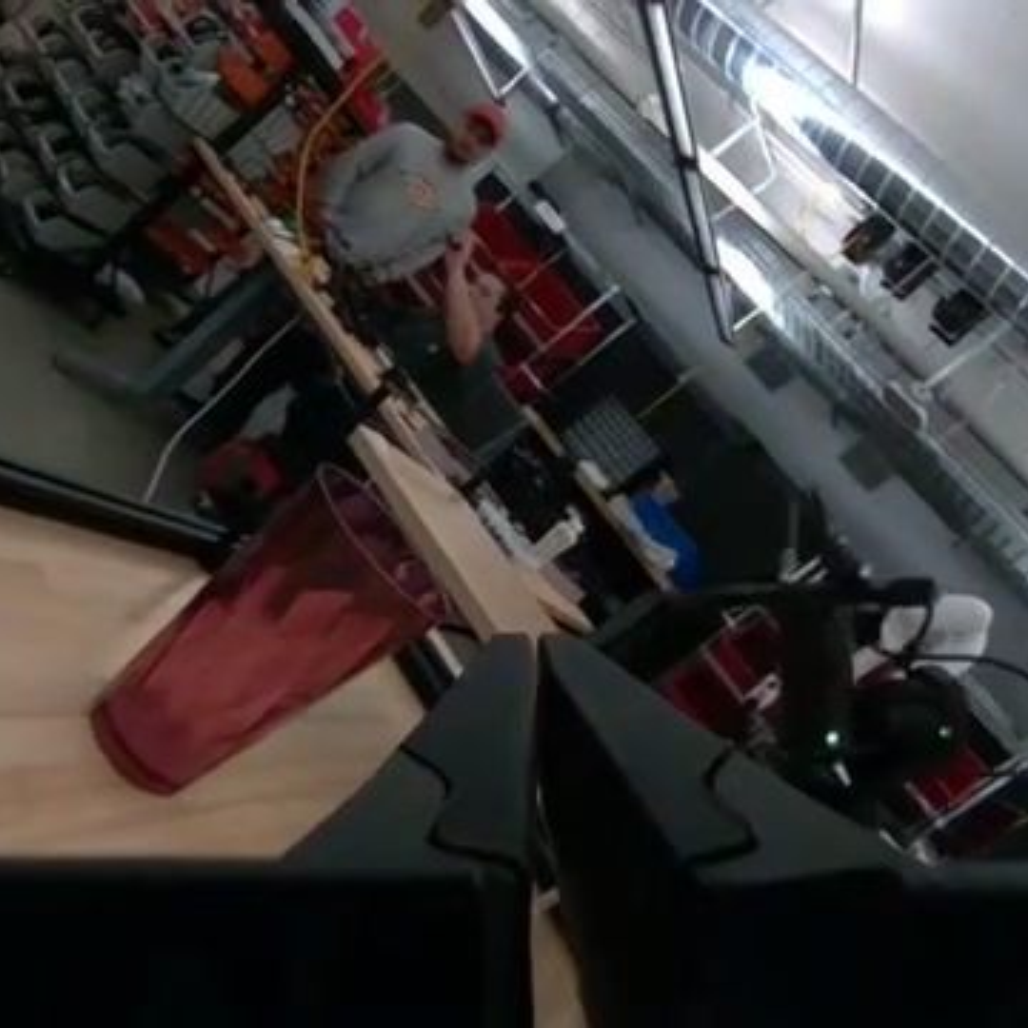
From one end to the other, the red tumbler seen at x=321, y=598 is roughly 17 cm.
Measured across, the red tumbler seen at x=321, y=598 comes to 7 cm.
The distance between the lens and the red tumbler seen at x=321, y=598 is 40 cm.
